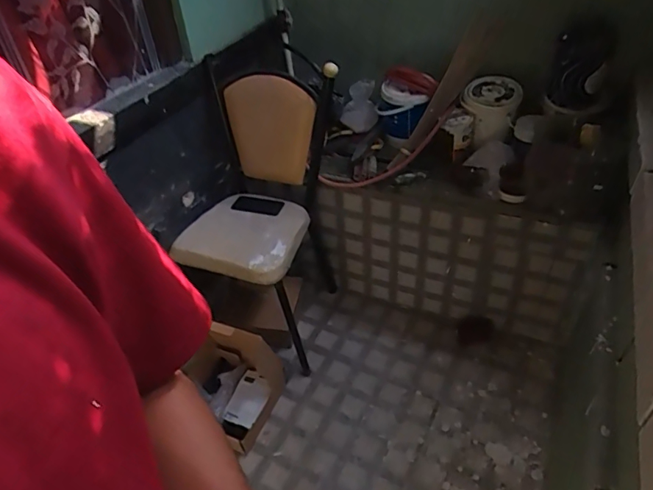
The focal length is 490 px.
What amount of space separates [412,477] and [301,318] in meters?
0.682

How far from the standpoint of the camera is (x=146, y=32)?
1272 mm

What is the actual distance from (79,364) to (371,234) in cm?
147.6

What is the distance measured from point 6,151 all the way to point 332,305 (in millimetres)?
1714

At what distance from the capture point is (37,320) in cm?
20.0

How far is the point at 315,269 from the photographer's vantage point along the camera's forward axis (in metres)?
1.908

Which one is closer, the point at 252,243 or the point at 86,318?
the point at 86,318

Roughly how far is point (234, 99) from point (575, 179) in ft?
3.171

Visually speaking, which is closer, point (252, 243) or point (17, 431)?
point (17, 431)

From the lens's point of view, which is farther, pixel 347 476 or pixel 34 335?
pixel 347 476

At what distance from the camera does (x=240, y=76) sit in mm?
1423

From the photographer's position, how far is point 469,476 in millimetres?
1403

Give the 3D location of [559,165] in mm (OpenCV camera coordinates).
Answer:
(617, -209, 1296)

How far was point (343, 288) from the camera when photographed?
1.947 meters

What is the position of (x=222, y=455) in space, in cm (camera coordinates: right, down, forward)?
(-7.5, 15.2, 35.5)

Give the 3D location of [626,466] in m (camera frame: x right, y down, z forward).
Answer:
(0.530, 0.391, 0.869)

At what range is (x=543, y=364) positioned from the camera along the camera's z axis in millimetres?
1642

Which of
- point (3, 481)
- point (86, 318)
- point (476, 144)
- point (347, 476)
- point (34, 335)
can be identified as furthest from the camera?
point (476, 144)

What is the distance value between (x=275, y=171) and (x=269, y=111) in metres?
0.192

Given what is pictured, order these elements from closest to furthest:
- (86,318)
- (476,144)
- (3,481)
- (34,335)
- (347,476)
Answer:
1. (3,481)
2. (34,335)
3. (86,318)
4. (347,476)
5. (476,144)

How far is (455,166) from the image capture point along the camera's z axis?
4.930 feet

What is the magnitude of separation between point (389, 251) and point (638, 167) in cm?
78.3

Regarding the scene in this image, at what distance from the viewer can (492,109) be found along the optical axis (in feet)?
4.836
